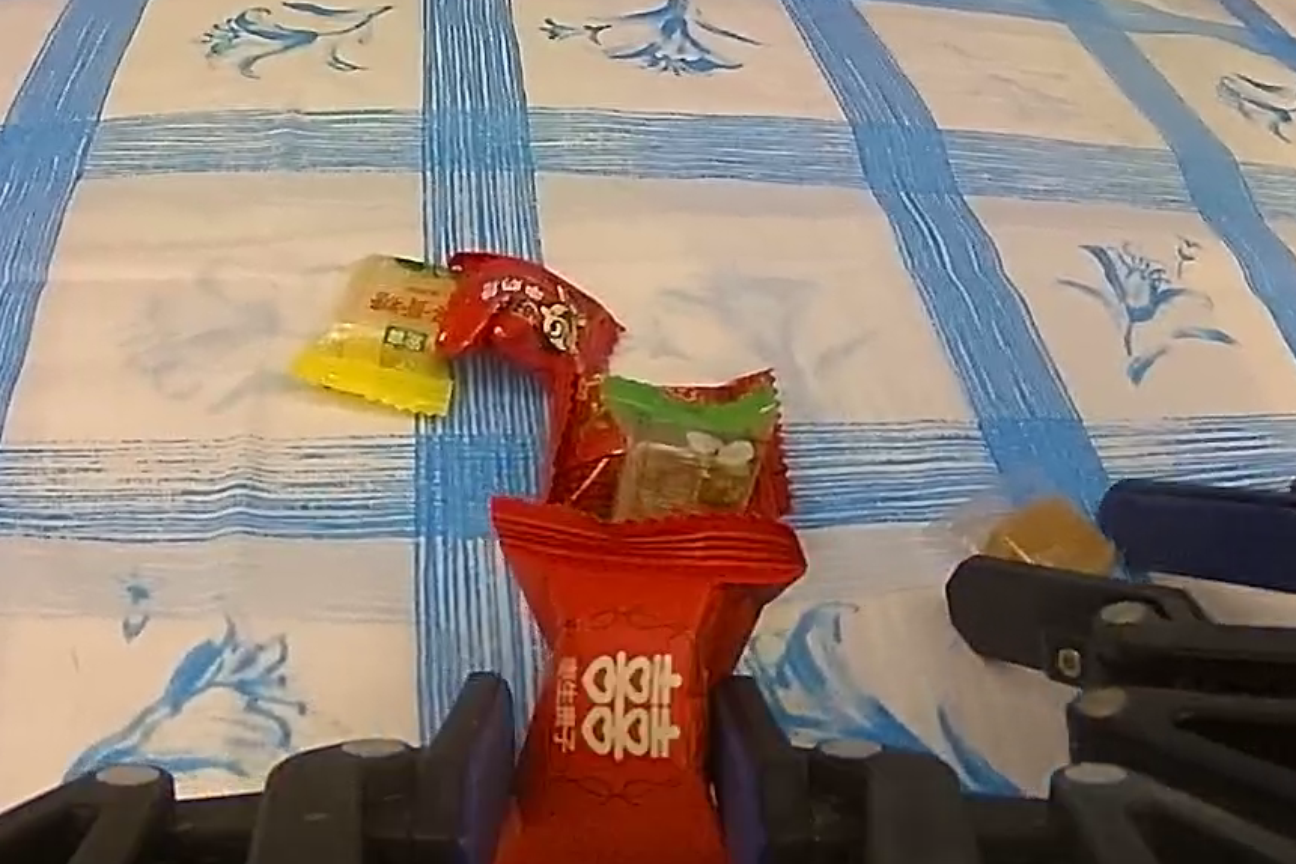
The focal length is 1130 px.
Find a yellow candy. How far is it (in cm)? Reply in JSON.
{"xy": [380, 349], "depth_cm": 22.2}
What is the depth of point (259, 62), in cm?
29.7
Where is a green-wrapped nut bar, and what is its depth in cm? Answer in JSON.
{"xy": [694, 452], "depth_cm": 18.8}
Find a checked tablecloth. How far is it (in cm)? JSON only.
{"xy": [949, 184], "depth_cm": 30.0}
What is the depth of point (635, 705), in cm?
13.6
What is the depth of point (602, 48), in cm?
32.0
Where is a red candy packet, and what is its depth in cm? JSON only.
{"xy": [632, 679], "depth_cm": 13.8}
